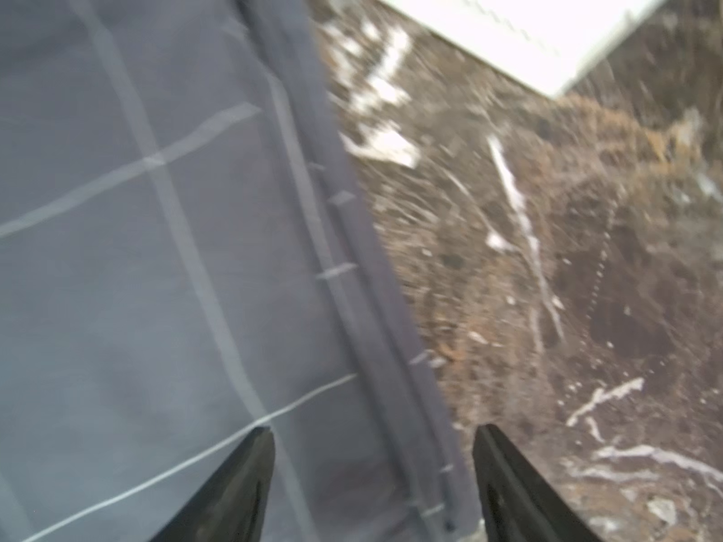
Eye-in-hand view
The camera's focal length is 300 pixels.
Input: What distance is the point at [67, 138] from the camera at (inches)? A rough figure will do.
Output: 5 inches
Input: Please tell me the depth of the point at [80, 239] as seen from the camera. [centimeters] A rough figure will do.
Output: 12 centimeters
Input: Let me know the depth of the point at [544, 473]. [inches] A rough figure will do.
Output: 5 inches
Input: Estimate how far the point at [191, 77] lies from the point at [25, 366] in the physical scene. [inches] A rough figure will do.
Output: 5 inches
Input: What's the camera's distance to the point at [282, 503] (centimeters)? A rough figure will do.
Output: 12 centimeters
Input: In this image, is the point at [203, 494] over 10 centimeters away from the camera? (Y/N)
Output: N
